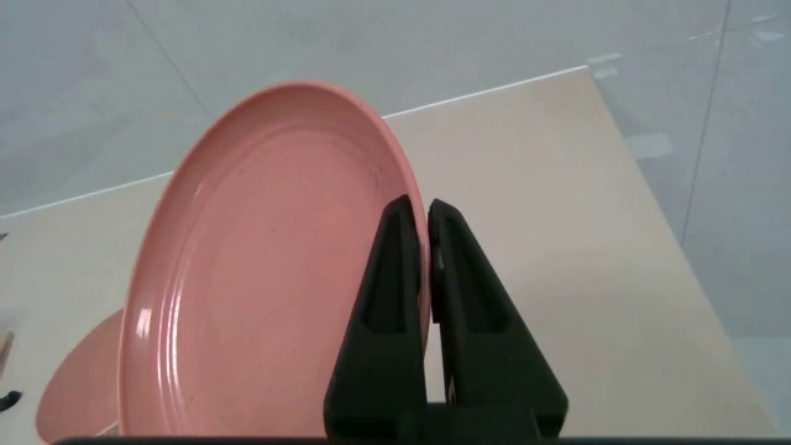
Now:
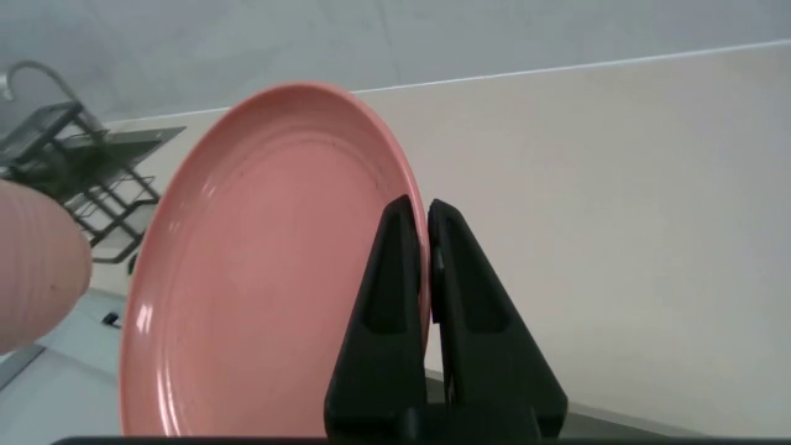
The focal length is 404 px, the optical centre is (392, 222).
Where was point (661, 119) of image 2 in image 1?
[467, 171]
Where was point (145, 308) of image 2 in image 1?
moved
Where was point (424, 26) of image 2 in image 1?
[235, 97]
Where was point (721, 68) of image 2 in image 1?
[522, 102]
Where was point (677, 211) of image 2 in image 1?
hidden
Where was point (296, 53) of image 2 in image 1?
[111, 141]
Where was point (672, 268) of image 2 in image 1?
hidden
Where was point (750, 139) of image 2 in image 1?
[542, 186]
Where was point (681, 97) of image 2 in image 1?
[487, 140]
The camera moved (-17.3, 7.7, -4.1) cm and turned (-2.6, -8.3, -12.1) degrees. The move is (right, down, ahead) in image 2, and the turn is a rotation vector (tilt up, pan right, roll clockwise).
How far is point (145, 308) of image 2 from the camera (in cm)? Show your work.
Same point in image 1: it moved, so can't triangulate
Estimated depth ~ 18.4 cm
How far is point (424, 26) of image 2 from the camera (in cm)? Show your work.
Same point in image 1: (235, 97)
Lens distortion: small
With the camera's turn undone = (235, 97) rotated by (2.6, 8.3, 12.1) degrees = (327, 59)
Disparity in x = 327 - 424 = -97 px
Pixels from centre = 327 - 392 = -65 px
Depth = (focal length * move right - pixels from centre * move ahead) / disparity = (404 * (-17.3) - (-65) * (-4.1)) / (-97) = (-6989.2 - 266.5) / (-97) = -7255.7 / (-97) = 74.8 cm
